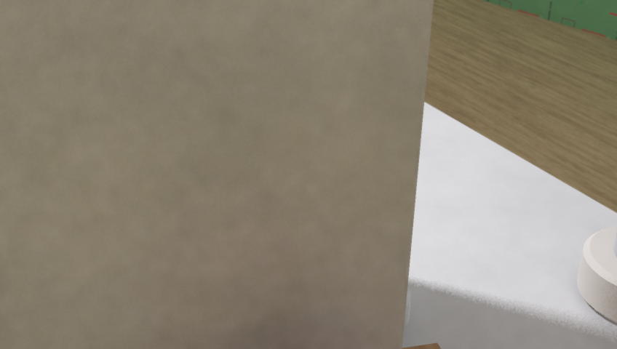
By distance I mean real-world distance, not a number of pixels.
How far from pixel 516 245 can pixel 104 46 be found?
0.461 m

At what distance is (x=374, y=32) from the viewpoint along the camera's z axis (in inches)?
14.87

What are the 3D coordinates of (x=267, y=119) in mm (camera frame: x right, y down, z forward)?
(-17, -23, 380)

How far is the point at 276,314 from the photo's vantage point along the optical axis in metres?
0.427

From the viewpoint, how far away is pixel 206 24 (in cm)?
35.3

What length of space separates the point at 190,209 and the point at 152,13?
8.8 cm

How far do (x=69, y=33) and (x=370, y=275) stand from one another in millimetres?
183

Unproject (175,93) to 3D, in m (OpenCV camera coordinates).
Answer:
(-0.053, -0.032, 0.361)

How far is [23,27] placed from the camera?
33.1cm

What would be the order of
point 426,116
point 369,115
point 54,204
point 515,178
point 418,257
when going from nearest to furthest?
point 54,204
point 369,115
point 418,257
point 515,178
point 426,116

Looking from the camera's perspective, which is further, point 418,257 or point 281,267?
point 418,257

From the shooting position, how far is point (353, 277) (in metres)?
0.432

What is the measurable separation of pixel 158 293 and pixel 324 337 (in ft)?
0.293

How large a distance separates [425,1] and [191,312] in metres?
0.172

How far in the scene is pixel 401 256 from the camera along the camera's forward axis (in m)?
0.435

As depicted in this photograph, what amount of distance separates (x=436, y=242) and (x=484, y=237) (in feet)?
0.133

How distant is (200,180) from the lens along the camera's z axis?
382 mm

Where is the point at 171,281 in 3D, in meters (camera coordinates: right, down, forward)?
(-0.060, 0.047, 0.400)

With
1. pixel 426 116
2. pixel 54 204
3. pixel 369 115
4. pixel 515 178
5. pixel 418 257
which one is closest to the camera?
pixel 54 204

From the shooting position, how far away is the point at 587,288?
2.113 feet

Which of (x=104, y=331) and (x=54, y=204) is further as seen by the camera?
(x=104, y=331)

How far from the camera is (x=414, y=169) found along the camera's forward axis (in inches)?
16.34
